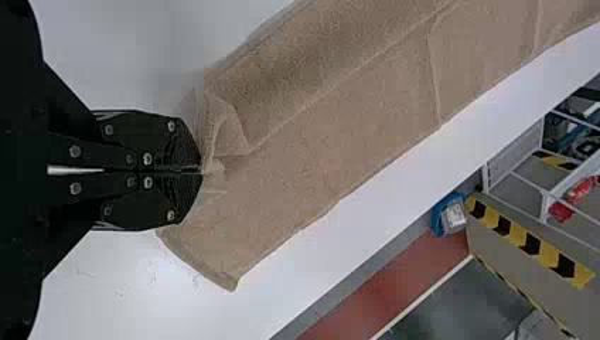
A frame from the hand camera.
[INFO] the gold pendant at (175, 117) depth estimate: not in this picture
